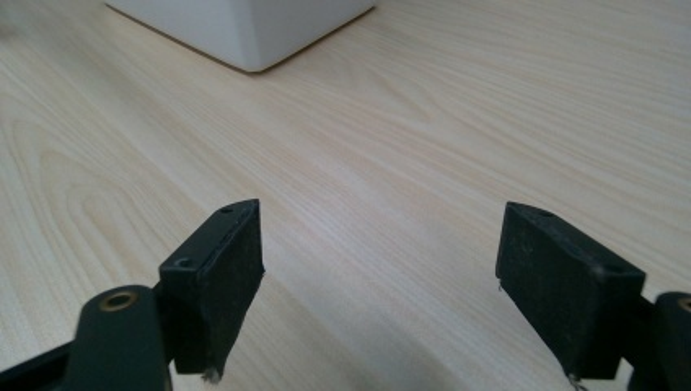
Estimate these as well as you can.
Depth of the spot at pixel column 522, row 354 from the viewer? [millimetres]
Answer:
131 mm.
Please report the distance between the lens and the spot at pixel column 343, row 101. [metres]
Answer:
0.230 m.
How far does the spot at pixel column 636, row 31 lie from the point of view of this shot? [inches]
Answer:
11.4 in.
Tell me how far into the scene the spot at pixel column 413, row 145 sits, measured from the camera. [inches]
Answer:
8.0 in.
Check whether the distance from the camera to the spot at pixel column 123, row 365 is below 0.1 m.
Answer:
Yep.
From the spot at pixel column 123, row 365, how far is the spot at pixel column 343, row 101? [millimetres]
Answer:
202 mm.
